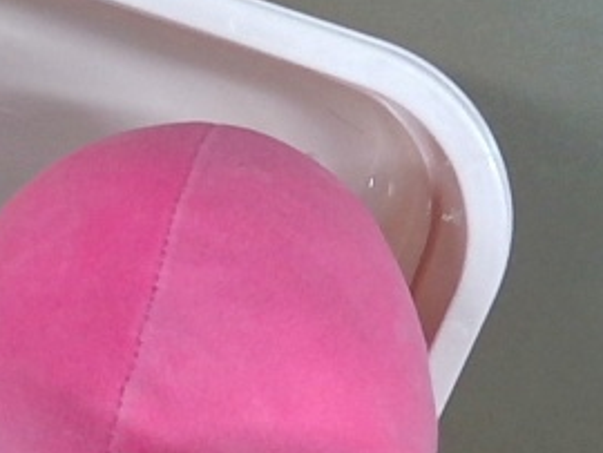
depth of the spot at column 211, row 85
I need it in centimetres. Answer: Close to 39.5 cm.
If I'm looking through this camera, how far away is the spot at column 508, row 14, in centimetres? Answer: I'd say 38.3 cm.
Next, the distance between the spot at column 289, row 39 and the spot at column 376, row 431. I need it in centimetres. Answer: Close to 12.6 cm.
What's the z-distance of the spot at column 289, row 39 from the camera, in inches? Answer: It's roughly 10.2 in from the lens.
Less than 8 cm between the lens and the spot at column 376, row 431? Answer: no
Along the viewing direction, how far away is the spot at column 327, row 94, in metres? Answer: Estimated at 0.390 m.
